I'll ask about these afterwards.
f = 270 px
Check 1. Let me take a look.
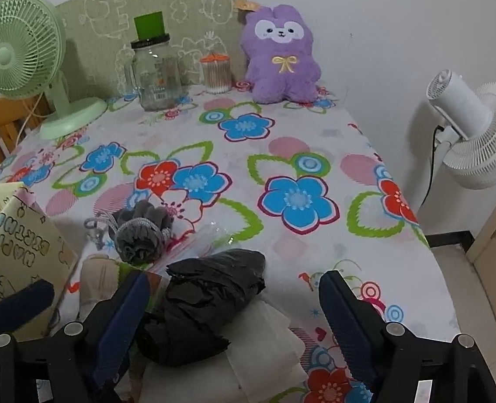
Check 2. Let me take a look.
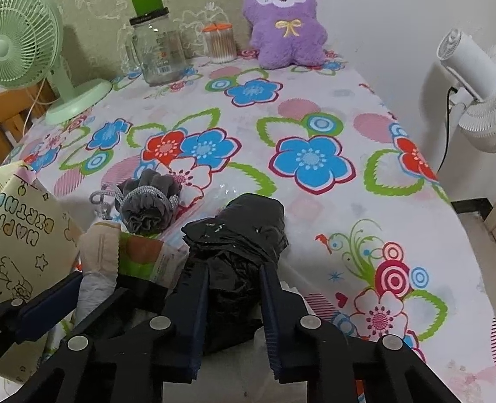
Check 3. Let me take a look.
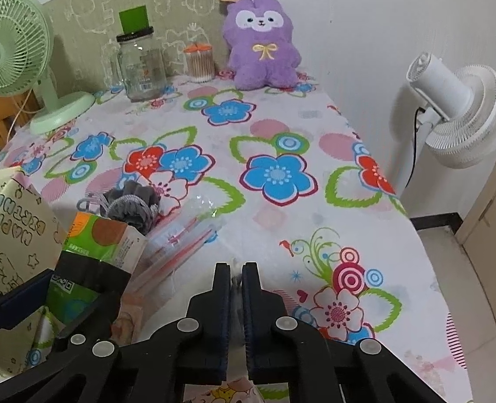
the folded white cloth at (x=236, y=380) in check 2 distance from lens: 0.096 metres
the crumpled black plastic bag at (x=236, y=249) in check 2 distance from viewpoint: 0.125 metres
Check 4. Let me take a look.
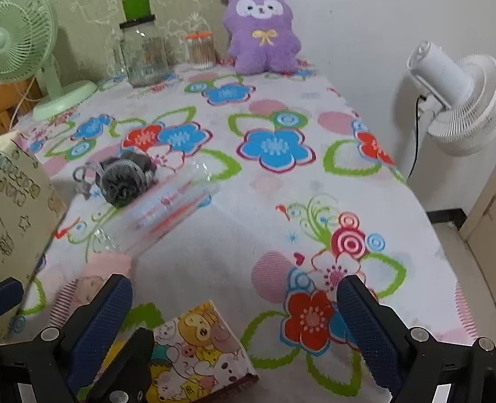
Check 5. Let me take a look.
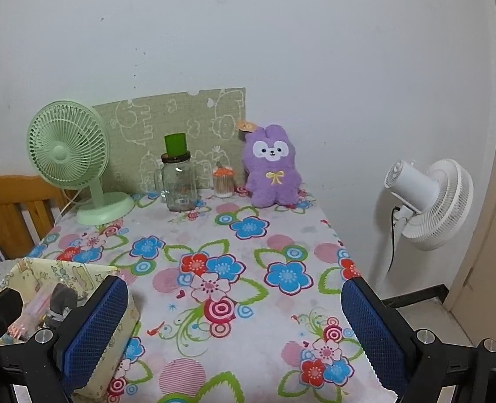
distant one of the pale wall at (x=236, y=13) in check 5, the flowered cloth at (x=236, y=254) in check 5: the pale wall
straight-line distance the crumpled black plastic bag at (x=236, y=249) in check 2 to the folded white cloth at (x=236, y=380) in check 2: 0.061 metres
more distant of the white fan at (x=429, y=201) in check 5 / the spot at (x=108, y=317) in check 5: the white fan at (x=429, y=201) in check 5
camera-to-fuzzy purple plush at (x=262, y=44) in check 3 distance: 0.425 metres
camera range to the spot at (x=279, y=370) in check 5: 0.275 metres
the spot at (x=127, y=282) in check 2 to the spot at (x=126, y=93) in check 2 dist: 0.439 metres
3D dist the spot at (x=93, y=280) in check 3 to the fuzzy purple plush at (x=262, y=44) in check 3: 0.456 metres
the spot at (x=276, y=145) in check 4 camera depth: 0.282 metres
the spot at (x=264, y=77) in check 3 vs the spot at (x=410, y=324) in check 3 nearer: the spot at (x=410, y=324) in check 3
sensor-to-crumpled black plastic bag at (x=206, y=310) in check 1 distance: 0.122 metres
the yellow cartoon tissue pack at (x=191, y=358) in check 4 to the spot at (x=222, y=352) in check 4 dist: 0.016 metres
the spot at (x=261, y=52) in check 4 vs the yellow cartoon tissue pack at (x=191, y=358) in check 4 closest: the yellow cartoon tissue pack at (x=191, y=358) in check 4
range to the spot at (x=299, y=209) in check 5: 0.644 metres
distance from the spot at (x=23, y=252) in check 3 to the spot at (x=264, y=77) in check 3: 0.446 metres
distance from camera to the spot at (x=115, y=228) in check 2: 0.149 metres
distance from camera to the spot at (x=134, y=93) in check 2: 0.444 metres
